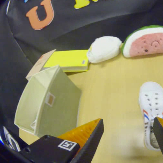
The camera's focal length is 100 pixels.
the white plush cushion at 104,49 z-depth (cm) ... 46.4
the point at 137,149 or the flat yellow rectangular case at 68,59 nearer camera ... point at 137,149
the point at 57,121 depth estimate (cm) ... 30.2
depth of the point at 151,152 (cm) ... 16.0
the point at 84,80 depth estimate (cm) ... 50.4
